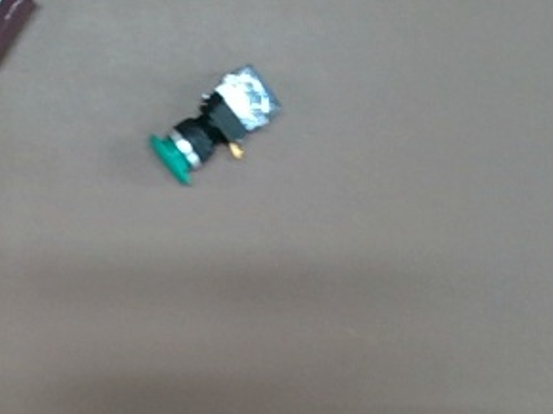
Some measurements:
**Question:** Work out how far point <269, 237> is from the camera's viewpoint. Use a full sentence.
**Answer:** Point <269, 237> has a depth from the camera of 502 mm.

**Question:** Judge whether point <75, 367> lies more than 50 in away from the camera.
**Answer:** Nope.

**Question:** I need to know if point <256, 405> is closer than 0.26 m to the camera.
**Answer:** Nope.

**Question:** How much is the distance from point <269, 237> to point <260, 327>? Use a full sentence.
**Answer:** The Euclidean distance from point <269, 237> to point <260, 327> measures 62 mm.

